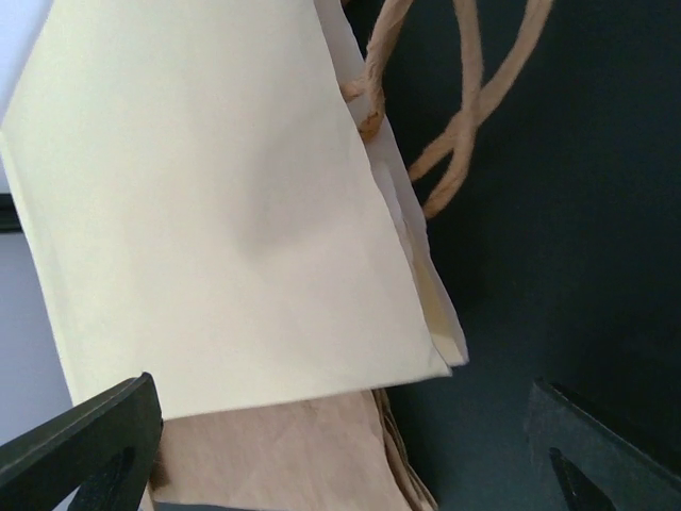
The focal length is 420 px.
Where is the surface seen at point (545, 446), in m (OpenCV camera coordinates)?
(0.043, 0.039, 0.086)

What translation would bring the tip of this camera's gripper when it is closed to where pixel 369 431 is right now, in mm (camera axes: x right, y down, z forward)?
(8, 20, 32)

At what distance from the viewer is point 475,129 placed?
0.10 metres

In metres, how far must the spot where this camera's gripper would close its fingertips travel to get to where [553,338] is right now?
0.05

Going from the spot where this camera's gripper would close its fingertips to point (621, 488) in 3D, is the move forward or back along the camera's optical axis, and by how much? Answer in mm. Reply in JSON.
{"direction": "back", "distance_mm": 32}

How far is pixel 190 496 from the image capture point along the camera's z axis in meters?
0.24

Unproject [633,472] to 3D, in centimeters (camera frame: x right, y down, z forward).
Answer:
(4.3, 3.2, 6.1)

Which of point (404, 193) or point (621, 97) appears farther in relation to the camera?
point (404, 193)

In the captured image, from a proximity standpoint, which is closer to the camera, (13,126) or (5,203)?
(13,126)

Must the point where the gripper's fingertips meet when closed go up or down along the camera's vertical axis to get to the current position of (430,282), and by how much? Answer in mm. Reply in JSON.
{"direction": "up", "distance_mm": 27}

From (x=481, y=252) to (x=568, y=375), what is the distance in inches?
1.41

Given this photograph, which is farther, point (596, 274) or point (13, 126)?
point (13, 126)

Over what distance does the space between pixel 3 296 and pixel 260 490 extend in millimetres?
329

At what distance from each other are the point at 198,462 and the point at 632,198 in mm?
232

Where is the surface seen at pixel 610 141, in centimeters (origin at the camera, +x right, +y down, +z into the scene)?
(5.7, -2.5, 8.7)

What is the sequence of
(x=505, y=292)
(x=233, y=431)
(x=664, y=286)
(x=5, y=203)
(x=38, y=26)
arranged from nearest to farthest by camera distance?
(x=664, y=286) < (x=505, y=292) < (x=233, y=431) < (x=38, y=26) < (x=5, y=203)

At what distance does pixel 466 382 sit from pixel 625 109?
0.08m

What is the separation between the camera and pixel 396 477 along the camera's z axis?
123 millimetres

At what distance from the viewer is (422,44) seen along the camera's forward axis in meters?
0.11

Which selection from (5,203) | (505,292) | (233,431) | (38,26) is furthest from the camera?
(5,203)

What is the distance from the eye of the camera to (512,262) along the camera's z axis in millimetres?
105

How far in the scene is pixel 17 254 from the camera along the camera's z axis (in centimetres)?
38.2

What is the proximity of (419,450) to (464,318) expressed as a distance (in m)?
0.05

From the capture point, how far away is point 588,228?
3.63 inches

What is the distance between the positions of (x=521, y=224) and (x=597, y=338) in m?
0.03

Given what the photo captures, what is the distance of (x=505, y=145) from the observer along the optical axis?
0.10m

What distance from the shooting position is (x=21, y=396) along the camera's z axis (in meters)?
0.36
